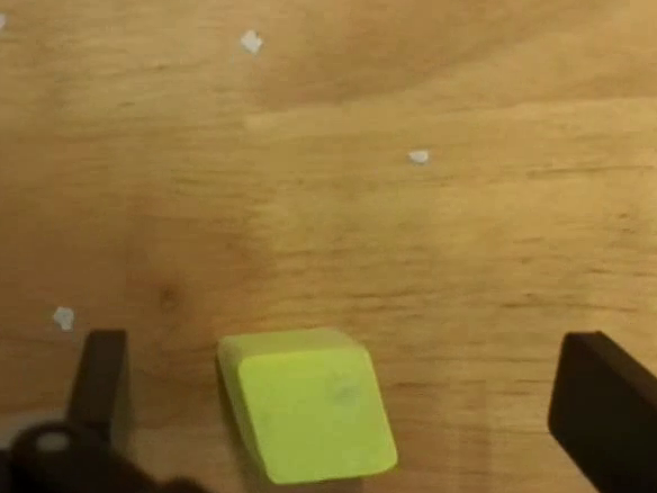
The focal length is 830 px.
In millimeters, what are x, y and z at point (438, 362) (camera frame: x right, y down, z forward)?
(28, 31, 221)

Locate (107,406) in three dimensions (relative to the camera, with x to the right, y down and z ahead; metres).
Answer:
(-0.034, 0.024, 0.121)

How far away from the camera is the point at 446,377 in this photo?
0.222m

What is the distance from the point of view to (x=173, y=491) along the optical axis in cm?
9.3

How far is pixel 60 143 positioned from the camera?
198 millimetres

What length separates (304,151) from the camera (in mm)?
213

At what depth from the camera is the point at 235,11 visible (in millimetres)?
209

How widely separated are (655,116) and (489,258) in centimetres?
5.8

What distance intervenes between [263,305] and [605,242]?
0.304 ft

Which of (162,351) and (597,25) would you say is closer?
(162,351)

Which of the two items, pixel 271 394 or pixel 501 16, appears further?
pixel 501 16

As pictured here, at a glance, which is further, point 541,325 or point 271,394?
point 541,325

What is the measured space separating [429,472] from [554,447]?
0.035m

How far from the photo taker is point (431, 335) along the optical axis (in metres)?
0.221

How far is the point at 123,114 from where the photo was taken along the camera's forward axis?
7.95 inches

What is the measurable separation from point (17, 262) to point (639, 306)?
6.43 inches

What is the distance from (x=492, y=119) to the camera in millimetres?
225

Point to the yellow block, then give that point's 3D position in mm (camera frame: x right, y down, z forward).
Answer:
[317, 414], at (-3, 40, 196)
